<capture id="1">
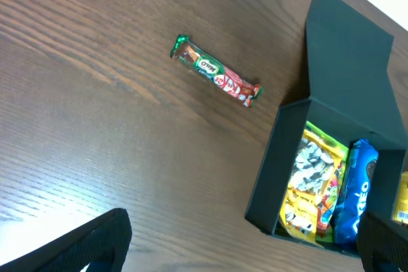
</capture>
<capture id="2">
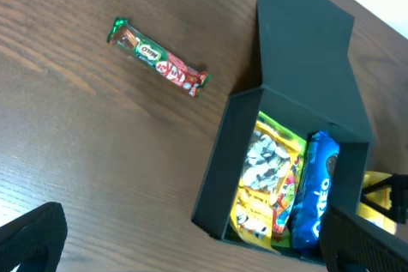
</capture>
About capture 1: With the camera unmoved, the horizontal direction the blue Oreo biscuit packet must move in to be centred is left.
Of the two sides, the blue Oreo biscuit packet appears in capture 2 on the right.
